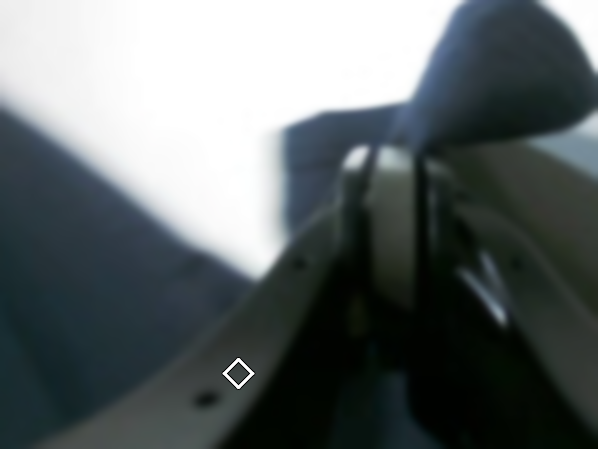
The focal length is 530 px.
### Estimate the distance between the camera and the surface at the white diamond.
65 millimetres

